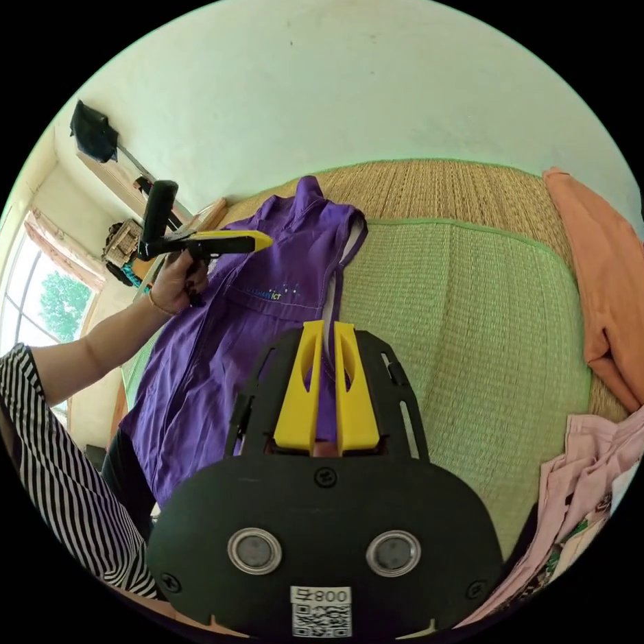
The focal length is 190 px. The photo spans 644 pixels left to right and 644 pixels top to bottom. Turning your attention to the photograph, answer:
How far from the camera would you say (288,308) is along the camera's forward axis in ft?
0.986

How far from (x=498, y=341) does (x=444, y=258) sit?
0.422 ft

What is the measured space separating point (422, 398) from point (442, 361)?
0.044m

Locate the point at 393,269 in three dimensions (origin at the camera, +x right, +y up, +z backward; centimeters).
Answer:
(9.9, 7.5, -25.3)

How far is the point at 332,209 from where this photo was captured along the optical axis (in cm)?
33.0

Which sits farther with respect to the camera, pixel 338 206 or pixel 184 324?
pixel 184 324

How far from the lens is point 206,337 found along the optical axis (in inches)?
13.79

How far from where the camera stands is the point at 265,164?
54.5 centimetres

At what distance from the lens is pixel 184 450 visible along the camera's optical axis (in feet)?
0.822

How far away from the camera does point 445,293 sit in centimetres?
20.4

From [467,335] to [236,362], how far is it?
1.066 ft

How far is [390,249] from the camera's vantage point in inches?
10.61

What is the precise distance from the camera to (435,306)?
204 millimetres

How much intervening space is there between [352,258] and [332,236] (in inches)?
2.34

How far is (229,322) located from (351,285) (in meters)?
0.237

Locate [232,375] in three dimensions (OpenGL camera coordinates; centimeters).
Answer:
(-14.2, -8.4, -28.0)

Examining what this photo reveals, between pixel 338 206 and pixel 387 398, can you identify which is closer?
pixel 387 398

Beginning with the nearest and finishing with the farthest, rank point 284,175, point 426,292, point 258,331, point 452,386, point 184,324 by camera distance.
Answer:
1. point 452,386
2. point 426,292
3. point 258,331
4. point 184,324
5. point 284,175

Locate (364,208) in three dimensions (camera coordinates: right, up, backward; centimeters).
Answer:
(8.3, 22.7, -34.1)

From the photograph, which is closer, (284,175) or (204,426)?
(204,426)

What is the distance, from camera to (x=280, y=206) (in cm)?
49.8

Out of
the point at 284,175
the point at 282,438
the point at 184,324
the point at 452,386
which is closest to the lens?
the point at 282,438

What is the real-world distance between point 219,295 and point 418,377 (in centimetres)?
37.7
